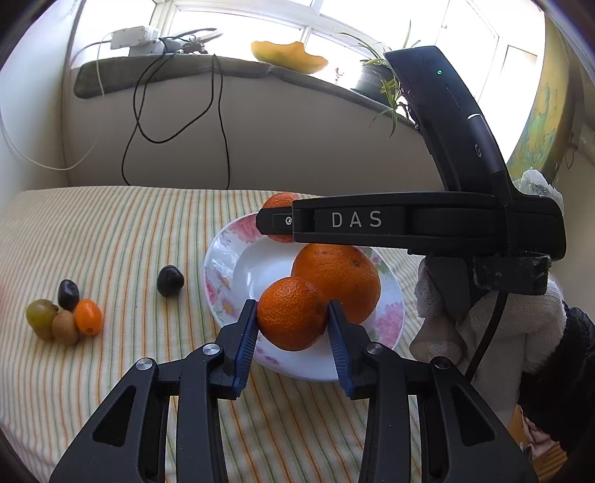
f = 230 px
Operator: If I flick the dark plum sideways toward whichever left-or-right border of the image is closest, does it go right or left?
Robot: left
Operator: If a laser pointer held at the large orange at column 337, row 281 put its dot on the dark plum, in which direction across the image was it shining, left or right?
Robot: left
